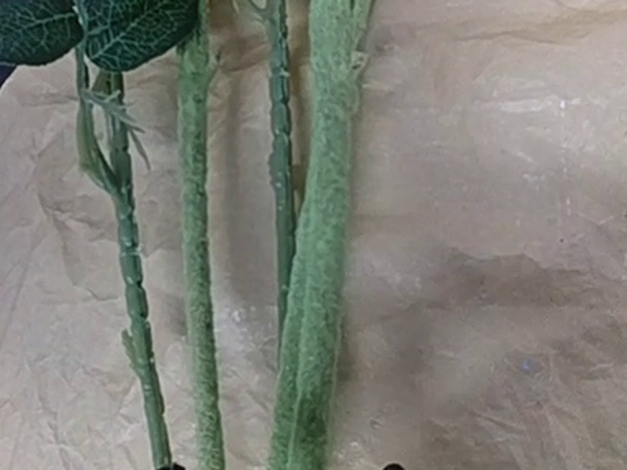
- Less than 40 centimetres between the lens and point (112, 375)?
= Yes
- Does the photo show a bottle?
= No
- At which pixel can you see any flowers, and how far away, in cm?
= (303, 347), 12.2 centimetres
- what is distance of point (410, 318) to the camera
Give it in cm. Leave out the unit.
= 12.5
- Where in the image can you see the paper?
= (557, 216)
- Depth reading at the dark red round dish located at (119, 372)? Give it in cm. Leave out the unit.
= Dark red round dish not found
